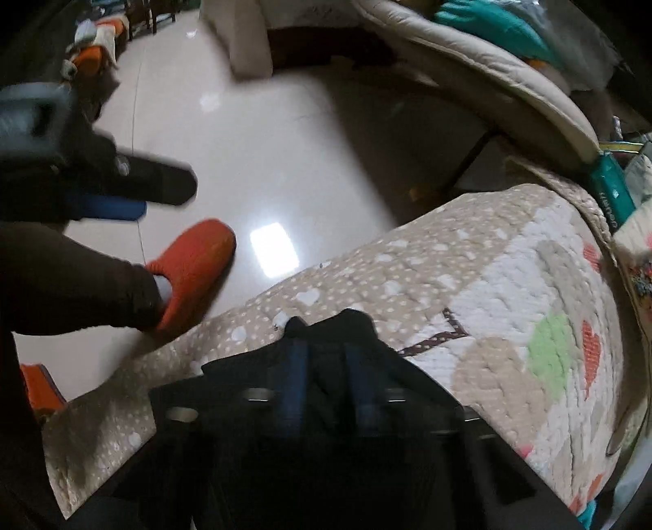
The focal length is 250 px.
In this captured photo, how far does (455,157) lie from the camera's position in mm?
668

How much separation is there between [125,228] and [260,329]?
1.881ft

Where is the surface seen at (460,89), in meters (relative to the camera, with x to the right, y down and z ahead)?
(0.217, -0.302, 0.262)

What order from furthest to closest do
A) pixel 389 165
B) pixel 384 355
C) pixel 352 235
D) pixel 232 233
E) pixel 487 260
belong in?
pixel 389 165, pixel 352 235, pixel 232 233, pixel 487 260, pixel 384 355

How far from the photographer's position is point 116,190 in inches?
2.42

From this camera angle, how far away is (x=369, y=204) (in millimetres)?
566

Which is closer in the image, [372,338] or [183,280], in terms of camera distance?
[372,338]

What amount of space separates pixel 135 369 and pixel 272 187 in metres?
0.495

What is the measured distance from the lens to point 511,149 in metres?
0.303

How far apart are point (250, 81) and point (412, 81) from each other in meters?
0.676

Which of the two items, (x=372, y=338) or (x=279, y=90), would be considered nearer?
(x=372, y=338)

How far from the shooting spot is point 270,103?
624 mm

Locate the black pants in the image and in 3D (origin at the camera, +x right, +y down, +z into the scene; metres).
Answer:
[338,347], at (0.008, 0.034, 0.125)

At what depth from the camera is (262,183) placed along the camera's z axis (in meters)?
0.548

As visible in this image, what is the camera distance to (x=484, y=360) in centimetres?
13.6

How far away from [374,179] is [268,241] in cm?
30.9

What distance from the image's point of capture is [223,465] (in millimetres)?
48

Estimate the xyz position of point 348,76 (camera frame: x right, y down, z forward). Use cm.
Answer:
(9.8, -77.6, 71.7)
